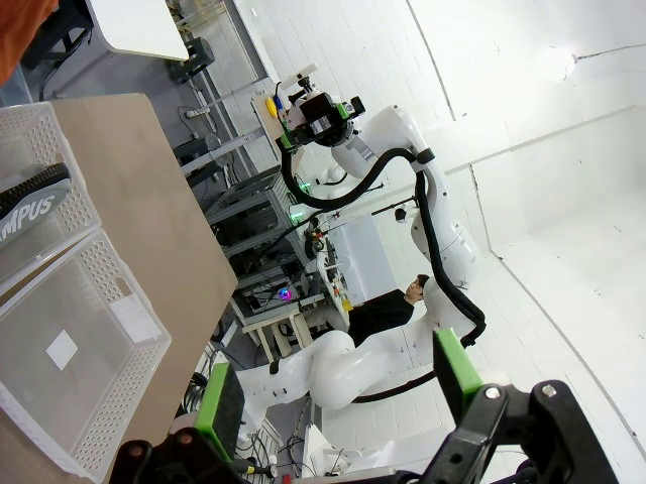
Tell me the distance from the viewpoint to the point at (123, 369). A rough figure will do. Don't use digits. forty-nine centimetres
Estimate the camera's range to the point at (354, 384). A rough figure will do. Don't use digits. seventy-eight centimetres
Compute the depth of the point at (591, 348) in camera coordinates. A rough figure will do. Don't use digits. two hundred thirty-three centimetres
Looking at this photo, what's the depth of the point at (563, 174)? A rough figure will do. Don't use digits. three hundred seventy-three centimetres
Find the distance between the point at (330, 176) and the camera. A rough figure will do. Don't use digits. three hundred thirty-six centimetres
The point at (60, 384) and the point at (62, 111): which is further from the camera? the point at (62, 111)
